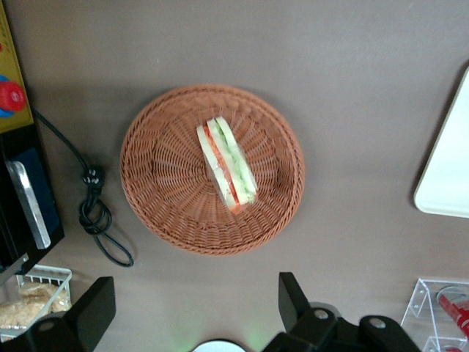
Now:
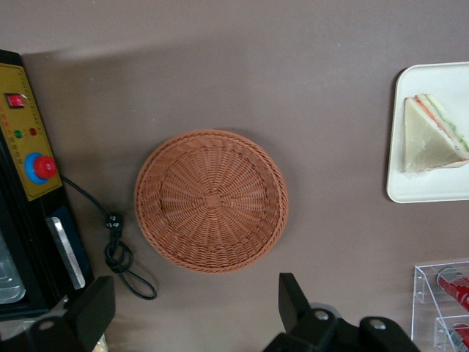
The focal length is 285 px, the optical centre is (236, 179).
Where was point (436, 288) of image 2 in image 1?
[434, 304]
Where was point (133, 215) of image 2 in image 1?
[117, 172]
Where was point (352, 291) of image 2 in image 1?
[346, 293]
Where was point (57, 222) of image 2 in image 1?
[21, 168]
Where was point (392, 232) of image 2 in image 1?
[405, 240]
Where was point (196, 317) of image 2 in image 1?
[173, 292]
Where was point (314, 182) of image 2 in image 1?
[335, 171]
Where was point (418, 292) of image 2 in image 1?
[414, 304]
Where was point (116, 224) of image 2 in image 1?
[96, 180]
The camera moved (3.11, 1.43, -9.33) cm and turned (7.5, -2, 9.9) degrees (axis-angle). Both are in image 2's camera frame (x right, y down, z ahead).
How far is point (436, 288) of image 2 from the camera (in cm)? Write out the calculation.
Same point in image 1: (434, 304)
Lens distortion: small
Corrected for the turn = (434, 304) rotated by (-7.5, 2, -9.9) degrees = (486, 314)
Disparity in x = 486 - 436 = 50 px
Pixels from centre = 486 - 236 = 250 px
Depth = (focal length * move right - pixels from centre * move ahead) / disparity = (285 * 3.11 - 250 * (-9.33)) / 50 = (886.35 - (-2332.5)) / 50 = 3218.85 / 50 = 64.4 cm
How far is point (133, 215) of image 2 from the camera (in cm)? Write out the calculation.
Same point in image 1: (117, 172)
Lens distortion: small
Corrected for the turn = (117, 172) rotated by (-7.5, 2, -9.9) degrees = (131, 229)
Disparity in y = 229 - 215 = 14 px
Pixels from centre = 229 - 179 = 50 px
Depth = (focal length * move down - pixels from centre * move ahead) / disparity = (285 * 1.43 - 50 * (-9.33)) / 14 = (407.55 - (-466.5)) / 14 = 874.05 / 14 = 62.4 cm
